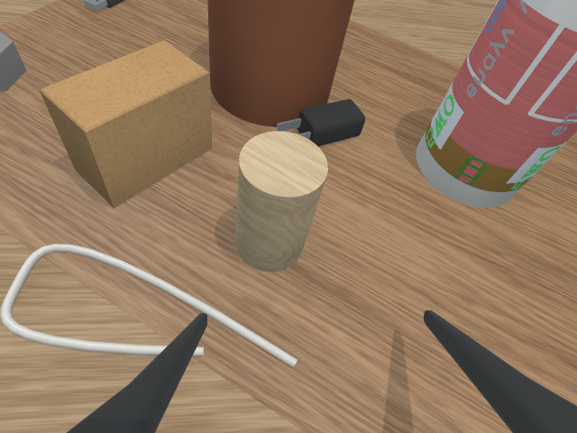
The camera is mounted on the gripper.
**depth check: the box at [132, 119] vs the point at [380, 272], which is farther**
point at [380, 272]

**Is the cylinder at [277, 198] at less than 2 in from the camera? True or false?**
False.

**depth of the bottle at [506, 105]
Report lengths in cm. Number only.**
18.6

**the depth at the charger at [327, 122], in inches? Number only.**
9.3

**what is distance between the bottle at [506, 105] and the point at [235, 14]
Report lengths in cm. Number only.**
14.2

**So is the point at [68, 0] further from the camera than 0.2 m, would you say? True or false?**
True.

